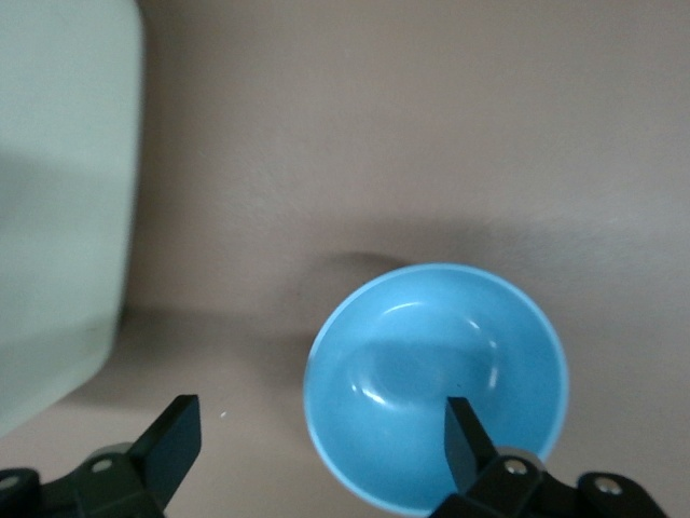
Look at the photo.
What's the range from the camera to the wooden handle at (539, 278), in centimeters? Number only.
Not visible.

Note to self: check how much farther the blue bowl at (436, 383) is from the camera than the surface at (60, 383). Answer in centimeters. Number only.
5.6

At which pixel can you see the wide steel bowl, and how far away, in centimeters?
Wide steel bowl not found.

